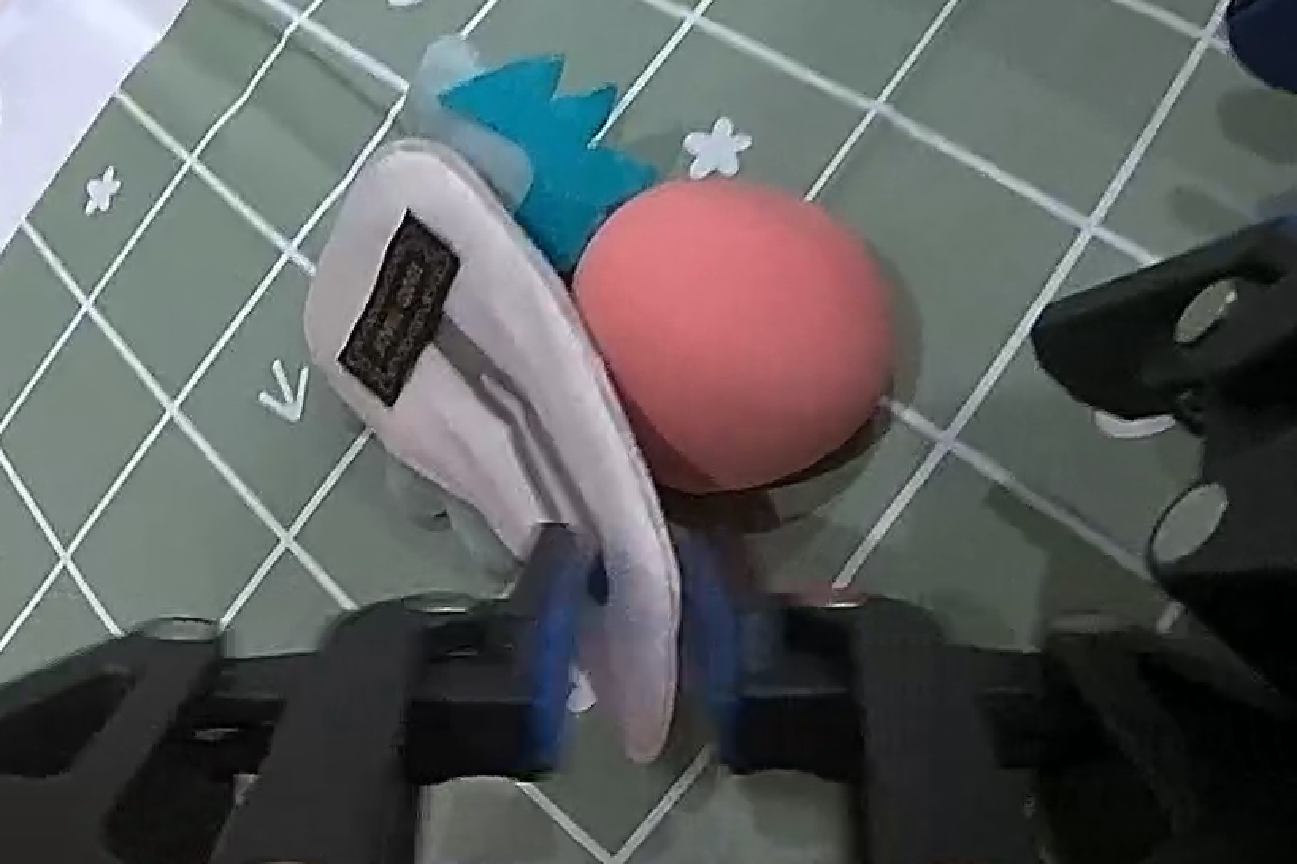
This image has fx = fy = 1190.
sensor-to-pink ball at x=739, y=316 distance	17 cm
gripper opening for the pink ball at x=739, y=316	4 cm
